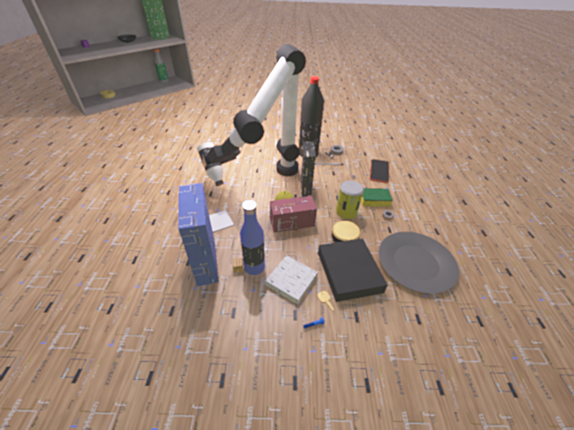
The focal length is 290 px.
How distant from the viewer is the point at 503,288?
0.79 metres

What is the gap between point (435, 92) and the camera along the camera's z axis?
1.81m

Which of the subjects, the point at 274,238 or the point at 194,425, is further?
the point at 274,238

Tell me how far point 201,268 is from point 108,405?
0.32 metres

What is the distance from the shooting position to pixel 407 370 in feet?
2.08

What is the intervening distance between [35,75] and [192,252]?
2.04 metres

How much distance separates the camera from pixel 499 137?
141.2 centimetres

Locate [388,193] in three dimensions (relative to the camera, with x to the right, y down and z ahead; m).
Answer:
(0.357, -0.077, 1.029)

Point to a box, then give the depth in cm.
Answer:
[292, 213], 88.2 cm

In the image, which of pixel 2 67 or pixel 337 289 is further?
pixel 2 67

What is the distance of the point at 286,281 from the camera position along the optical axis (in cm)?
76.5

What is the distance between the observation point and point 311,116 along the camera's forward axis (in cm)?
110.4

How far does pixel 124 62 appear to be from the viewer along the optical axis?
165.4 cm

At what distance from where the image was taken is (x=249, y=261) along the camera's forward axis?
2.501ft

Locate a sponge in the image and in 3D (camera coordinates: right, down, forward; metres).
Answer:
(377, 197), at (0.310, -0.060, 1.010)

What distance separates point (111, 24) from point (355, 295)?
1796 mm

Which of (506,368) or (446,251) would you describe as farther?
(446,251)

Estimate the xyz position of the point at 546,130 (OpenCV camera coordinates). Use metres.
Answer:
(1.308, -0.427, 1.479)

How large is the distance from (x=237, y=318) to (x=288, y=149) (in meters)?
0.61
